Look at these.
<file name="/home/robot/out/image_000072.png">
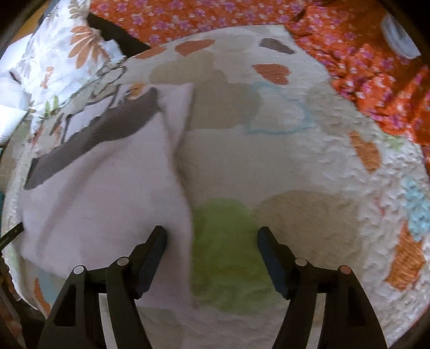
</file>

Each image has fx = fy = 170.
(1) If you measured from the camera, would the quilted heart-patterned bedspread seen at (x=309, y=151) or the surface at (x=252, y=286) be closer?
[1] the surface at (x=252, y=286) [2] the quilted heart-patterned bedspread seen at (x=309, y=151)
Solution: [1] the surface at (x=252, y=286)
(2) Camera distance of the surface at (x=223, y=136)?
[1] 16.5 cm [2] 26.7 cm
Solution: [1] 16.5 cm
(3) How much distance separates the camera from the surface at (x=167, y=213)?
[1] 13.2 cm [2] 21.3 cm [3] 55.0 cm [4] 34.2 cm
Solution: [1] 13.2 cm
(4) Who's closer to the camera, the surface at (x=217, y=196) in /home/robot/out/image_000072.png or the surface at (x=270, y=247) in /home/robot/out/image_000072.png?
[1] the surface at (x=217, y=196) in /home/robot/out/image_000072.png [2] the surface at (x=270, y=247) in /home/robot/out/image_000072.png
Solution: [2] the surface at (x=270, y=247) in /home/robot/out/image_000072.png
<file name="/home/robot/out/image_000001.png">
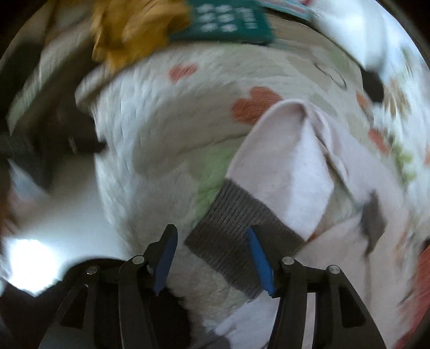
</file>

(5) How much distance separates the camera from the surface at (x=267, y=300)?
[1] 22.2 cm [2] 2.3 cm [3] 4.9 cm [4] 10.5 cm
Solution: [4] 10.5 cm
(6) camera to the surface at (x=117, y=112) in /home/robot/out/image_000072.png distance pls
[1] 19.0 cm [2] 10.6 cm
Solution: [1] 19.0 cm
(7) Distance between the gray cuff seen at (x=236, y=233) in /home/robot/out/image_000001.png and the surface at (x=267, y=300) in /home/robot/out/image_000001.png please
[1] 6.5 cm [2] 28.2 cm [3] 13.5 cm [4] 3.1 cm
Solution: [1] 6.5 cm
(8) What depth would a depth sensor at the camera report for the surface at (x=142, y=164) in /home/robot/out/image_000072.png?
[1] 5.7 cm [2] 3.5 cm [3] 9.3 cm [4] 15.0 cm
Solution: [4] 15.0 cm
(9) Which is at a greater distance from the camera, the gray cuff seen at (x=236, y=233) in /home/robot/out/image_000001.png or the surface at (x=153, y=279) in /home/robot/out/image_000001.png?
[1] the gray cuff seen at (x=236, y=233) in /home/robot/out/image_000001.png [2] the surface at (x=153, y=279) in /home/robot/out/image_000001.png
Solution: [1] the gray cuff seen at (x=236, y=233) in /home/robot/out/image_000001.png
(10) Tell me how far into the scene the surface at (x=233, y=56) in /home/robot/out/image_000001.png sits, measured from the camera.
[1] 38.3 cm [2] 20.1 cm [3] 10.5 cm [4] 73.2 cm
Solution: [2] 20.1 cm
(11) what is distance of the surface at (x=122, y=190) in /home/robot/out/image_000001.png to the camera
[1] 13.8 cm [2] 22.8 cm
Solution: [1] 13.8 cm
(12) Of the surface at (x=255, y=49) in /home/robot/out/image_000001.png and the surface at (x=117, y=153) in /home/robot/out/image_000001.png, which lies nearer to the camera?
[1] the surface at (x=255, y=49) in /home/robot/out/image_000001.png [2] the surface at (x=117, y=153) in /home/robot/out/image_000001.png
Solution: [2] the surface at (x=117, y=153) in /home/robot/out/image_000001.png
